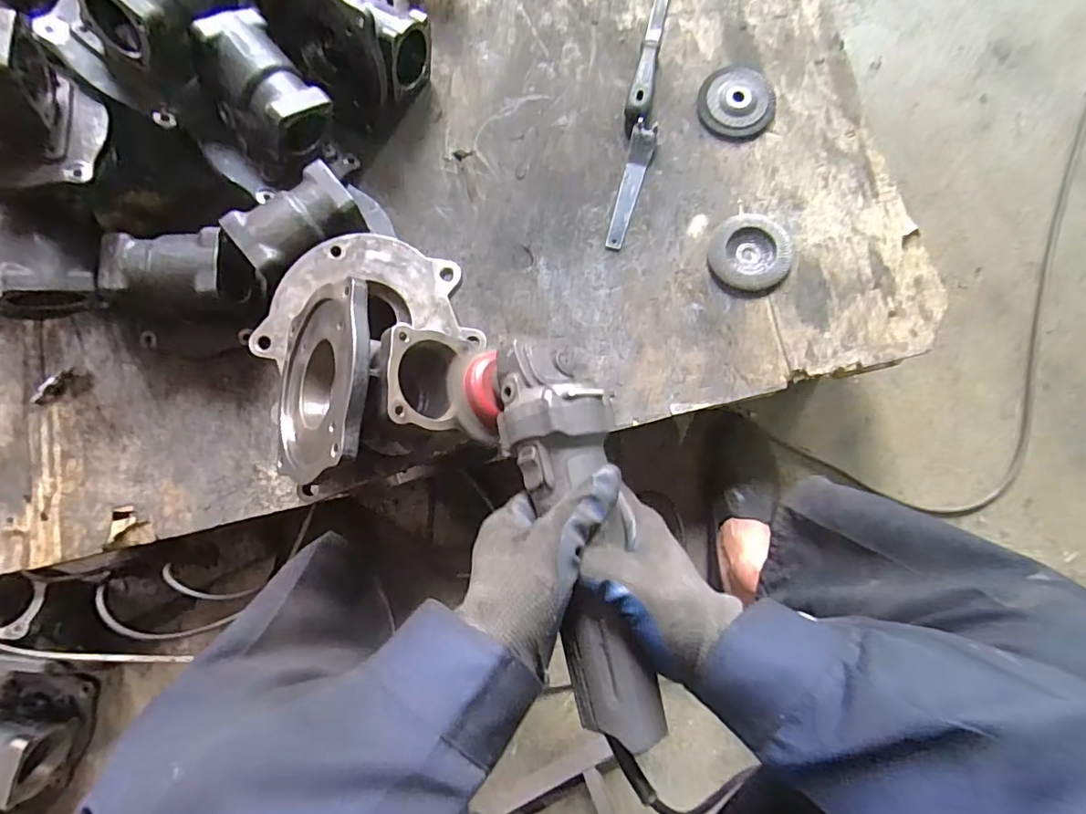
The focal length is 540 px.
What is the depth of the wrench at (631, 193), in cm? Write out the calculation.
Edge pixels: (646, 127), (616, 251)
Actual size across the line of sight ≈ 15.7 cm
Size in the image = √((646 - 616)² + (251 - 127)²) = 128 px
Depth = focal length × actual size / size in the image = 540 × 15.7 / 128 = 66.2 cm
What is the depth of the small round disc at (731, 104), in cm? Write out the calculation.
Edge pixels: (696, 104), (775, 104)
Actual size across the line of sight ≈ 9.9 cm
Size in the image = 775 - 696 = 79 px
Depth = focal length × actual size / size in the image = 540 × 9.9 / 79 = 67.7 cm
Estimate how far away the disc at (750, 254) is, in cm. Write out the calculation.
Edge pixels: (706, 253), (794, 253)
Actual size across the line of sight ≈ 10.5 cm
Size in the image = 794 - 706 = 88 px
Depth = focal length × actual size / size in the image = 540 × 10.5 / 88 = 64.4 cm
